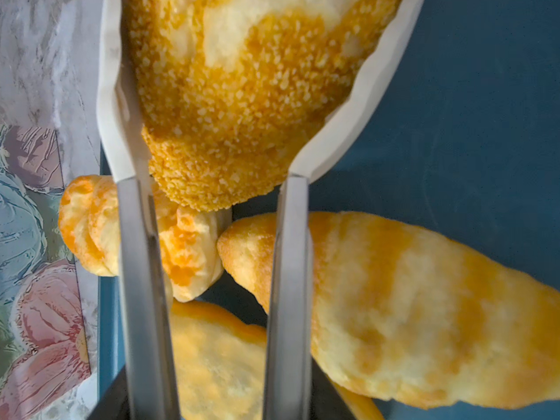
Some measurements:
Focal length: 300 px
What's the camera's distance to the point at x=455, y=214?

14 centimetres

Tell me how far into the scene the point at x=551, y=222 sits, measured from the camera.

14 centimetres

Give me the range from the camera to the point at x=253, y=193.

12 centimetres

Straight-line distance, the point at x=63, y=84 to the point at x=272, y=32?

23 centimetres

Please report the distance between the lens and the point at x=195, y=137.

10 centimetres

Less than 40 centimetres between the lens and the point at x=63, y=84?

yes

